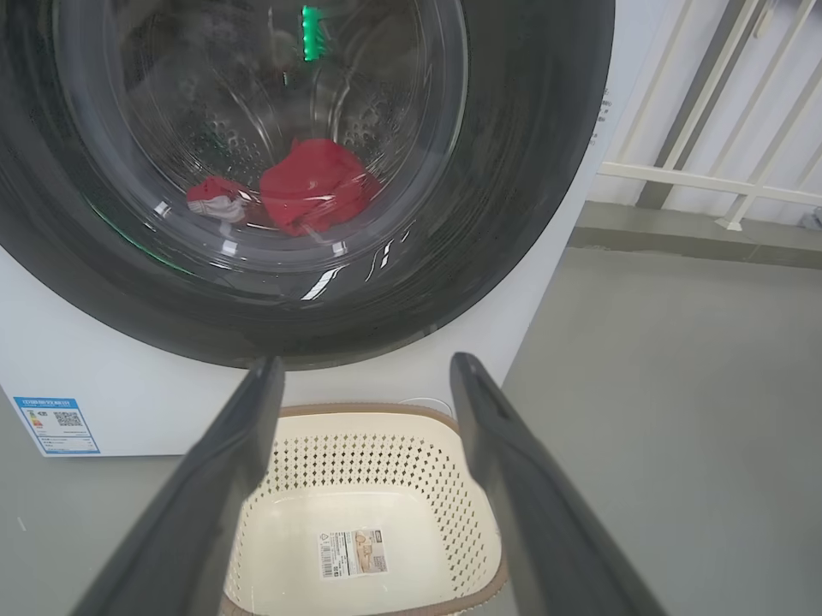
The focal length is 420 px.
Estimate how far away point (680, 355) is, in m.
0.973
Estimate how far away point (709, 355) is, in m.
0.987
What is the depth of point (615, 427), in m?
0.762
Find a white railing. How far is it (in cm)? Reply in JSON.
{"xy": [801, 186], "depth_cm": 145.5}
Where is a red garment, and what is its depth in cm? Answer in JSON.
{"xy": [318, 189], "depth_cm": 44.9}
